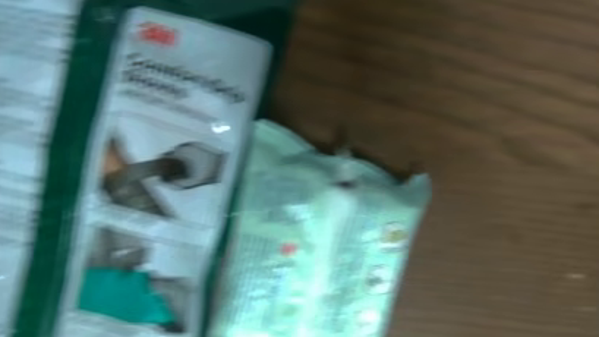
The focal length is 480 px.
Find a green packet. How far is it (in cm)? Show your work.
Pixel: (325, 213)
Edges: (227, 261), (391, 306)
Apparent size = √((391 - 227)² + (306 - 261)²) = 170 px
True size ≈ 7.4 cm
Distance from the camera = focal length · true size / apparent size = 480 · 7.4 / 170 = 20.9 cm
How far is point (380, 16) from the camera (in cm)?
22.5
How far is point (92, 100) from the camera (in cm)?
19.8
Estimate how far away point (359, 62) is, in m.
0.226
